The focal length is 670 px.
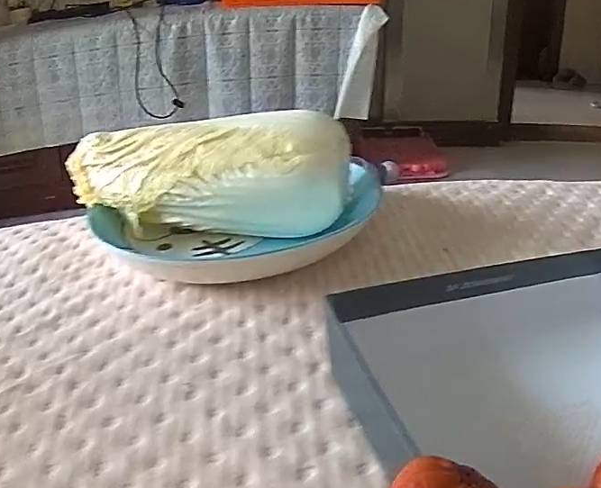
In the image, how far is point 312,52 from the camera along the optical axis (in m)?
1.690

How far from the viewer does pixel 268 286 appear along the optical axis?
41.2cm

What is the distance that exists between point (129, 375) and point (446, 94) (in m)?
1.995

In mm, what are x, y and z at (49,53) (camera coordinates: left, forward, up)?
(674, 1642, 510)

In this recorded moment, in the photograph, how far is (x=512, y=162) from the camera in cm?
213.4

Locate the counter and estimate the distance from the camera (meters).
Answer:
(47, 402), 0.319 meters

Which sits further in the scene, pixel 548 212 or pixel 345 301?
pixel 548 212

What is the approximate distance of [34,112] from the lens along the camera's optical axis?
170.5 cm

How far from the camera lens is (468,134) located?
222.2cm

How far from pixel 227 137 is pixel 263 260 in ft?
0.315

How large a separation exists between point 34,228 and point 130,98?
1266 millimetres

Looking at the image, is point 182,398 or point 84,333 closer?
point 182,398

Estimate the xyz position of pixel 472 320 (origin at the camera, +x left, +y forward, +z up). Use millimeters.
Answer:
(-87, 332, -38)

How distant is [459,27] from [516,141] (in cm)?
51.1

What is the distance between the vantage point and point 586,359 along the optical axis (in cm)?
31.9

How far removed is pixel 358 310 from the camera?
0.317m

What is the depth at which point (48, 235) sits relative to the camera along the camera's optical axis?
0.500 metres

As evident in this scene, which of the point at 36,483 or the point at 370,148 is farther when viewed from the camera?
the point at 370,148
